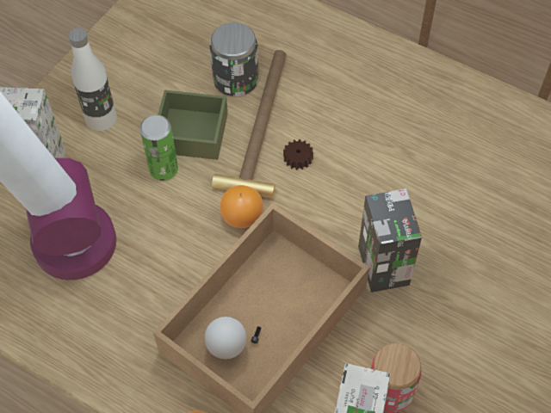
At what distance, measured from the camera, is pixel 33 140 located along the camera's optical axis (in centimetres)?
130.2

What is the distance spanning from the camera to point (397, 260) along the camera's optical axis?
1.446 m

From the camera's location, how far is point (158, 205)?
162.5 cm

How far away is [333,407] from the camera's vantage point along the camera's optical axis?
1.427 metres

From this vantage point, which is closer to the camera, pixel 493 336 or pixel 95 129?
pixel 493 336

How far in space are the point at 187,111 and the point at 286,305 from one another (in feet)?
1.464

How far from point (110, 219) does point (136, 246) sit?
0.210ft

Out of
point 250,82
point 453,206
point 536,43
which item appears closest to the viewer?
point 453,206

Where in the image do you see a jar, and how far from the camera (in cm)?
(399, 375), 133.7 cm

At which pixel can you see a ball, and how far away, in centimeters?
(225,337), 141.8 centimeters

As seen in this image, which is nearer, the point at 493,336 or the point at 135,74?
the point at 493,336

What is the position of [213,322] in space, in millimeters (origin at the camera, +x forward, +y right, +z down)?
(1444, -99, 183)

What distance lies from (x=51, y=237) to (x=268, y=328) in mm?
378

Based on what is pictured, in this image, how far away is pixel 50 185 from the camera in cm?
136.6

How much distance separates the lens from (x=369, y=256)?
1487 mm

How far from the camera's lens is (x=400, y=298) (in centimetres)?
152.4

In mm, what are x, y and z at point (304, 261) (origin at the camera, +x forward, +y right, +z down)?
(1559, 49, 95)

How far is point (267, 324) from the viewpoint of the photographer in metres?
1.498

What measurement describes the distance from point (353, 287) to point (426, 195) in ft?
0.894
